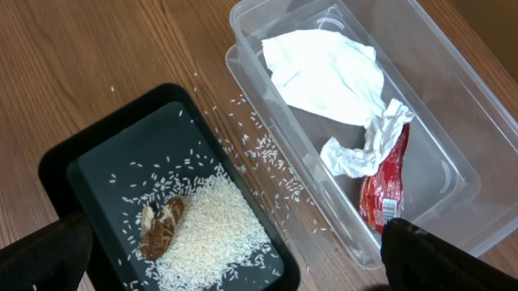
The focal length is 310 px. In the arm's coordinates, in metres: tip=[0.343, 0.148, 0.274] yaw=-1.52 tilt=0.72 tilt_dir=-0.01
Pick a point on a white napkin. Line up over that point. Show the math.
White napkin: pixel (328, 75)
Where the gripper would land: (224, 211)
Gap right in the picture ≈ 0.129 m
Gap up in the picture ≈ 0.168 m
Picture right, in the arm's axes = (cos(yaw), sin(yaw)) = (cos(-1.52), sin(-1.52)) = (0.051, -0.999)
Picture up, in the arm's axes = (-sin(yaw), cos(yaw)) = (0.999, 0.051)
Move = gap right · picture right + gap up · picture up = 0.129 · (0.051, -0.999) + 0.168 · (0.999, 0.051) = (0.174, -0.120) m
Target = tip + move = (0.343, 0.148) + (0.174, -0.120) = (0.517, 0.028) m
Distance to move = √(0.174² + (-0.120)²) = 0.211 m
Lined up before the move (within 0.02 m)? 0.211 ≥ 0.02, so no
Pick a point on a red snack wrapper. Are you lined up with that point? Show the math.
Red snack wrapper: pixel (380, 202)
Where the gripper would land: (224, 211)
Gap right in the picture ≈ 0.183 m
Gap up in the picture ≈ 0.012 m
Picture right, in the arm's axes = (cos(yaw), sin(yaw)) = (cos(-1.52), sin(-1.52)) = (0.051, -0.999)
Picture up, in the arm's axes = (-sin(yaw), cos(yaw)) = (0.999, 0.051)
Move = gap right · picture right + gap up · picture up = 0.183 · (0.051, -0.999) + 0.012 · (0.999, 0.051) = (0.021, -0.182) m
Target = tip + move = (0.343, 0.148) + (0.021, -0.182) = (0.364, -0.034) m
Distance to move = √(0.021² + (-0.182)²) = 0.183 m
Lined up (within 0.02 m)? 0.183 ≥ 0.02, so no
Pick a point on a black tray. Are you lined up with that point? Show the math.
Black tray: pixel (144, 134)
Where the gripper would land: (224, 211)
Gap right in the picture ≈ -0.102 m
Gap up in the picture ≈ 0.092 m
Picture right, in the arm's axes = (cos(yaw), sin(yaw)) = (cos(-1.52), sin(-1.52)) = (0.051, -0.999)
Picture up, in the arm's axes = (-sin(yaw), cos(yaw)) = (0.999, 0.051)
Move = gap right · picture right + gap up · picture up = -0.102 · (0.051, -0.999) + 0.092 · (0.999, 0.051) = (0.087, 0.107) m
Target = tip + move = (0.343, 0.148) + (0.087, 0.107) = (0.430, 0.255) m
Distance to move = √(0.087² + 0.107²) = 0.138 m
Lined up (within 0.02 m)? 0.138 ≥ 0.02, so no
